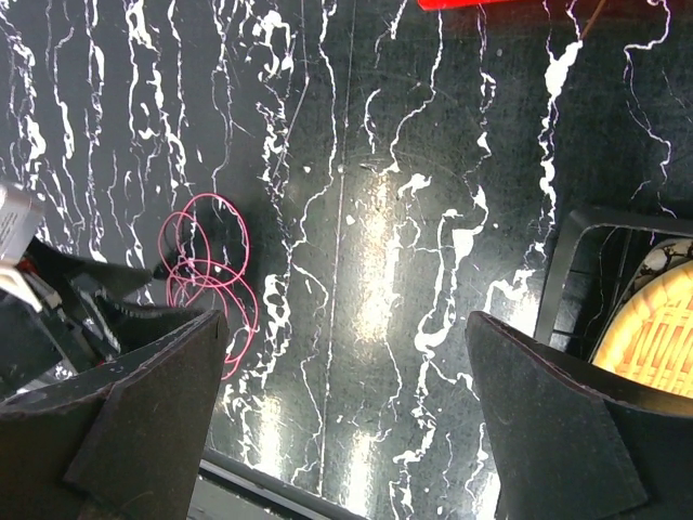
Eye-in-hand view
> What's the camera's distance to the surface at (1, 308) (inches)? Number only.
10.2
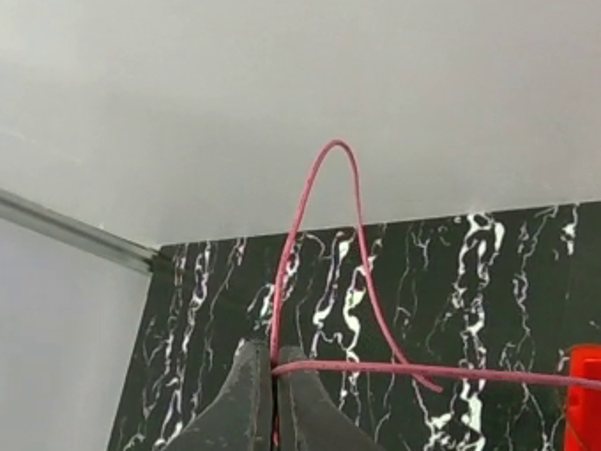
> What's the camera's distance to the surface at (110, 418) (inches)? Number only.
36.0
